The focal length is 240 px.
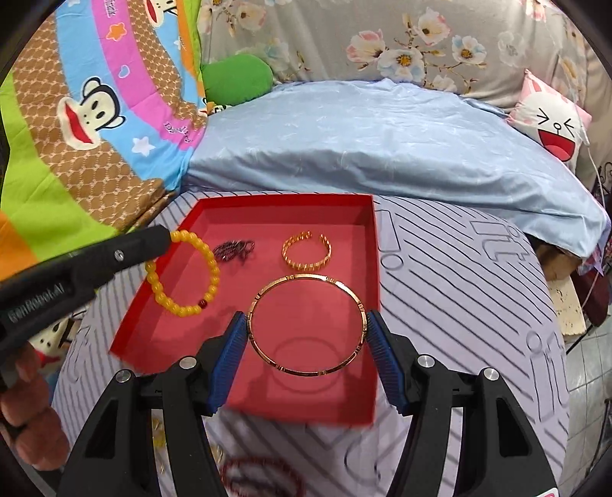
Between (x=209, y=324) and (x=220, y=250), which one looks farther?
(x=220, y=250)

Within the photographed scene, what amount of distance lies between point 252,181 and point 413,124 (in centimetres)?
41.3

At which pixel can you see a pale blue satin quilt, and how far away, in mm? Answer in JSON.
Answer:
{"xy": [383, 145], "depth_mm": 392}

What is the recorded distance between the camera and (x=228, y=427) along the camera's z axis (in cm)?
15.6

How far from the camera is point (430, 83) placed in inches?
30.07

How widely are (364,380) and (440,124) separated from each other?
645mm

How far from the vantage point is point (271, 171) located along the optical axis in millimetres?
441

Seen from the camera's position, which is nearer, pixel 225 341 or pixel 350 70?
pixel 225 341

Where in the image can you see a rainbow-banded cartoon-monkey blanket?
(88,111)

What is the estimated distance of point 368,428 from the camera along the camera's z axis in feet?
0.482

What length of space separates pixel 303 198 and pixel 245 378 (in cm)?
20.9

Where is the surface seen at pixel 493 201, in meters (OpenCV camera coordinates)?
(0.364, -0.109, 0.347)

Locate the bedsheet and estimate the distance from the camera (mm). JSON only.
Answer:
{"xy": [478, 306], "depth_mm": 199}

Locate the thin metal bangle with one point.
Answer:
(306, 325)

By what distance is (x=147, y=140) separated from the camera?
1.373ft

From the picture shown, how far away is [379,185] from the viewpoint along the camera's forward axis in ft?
1.337

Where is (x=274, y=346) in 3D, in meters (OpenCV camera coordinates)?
(-0.030, 0.082, 0.204)

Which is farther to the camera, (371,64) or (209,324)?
(371,64)

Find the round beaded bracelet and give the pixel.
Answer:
[184, 275]

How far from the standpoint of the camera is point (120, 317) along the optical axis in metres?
0.239

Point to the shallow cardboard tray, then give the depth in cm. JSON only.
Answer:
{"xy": [373, 237], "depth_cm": 23.1}

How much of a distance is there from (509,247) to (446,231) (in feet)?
0.348

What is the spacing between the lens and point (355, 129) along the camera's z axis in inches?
17.97
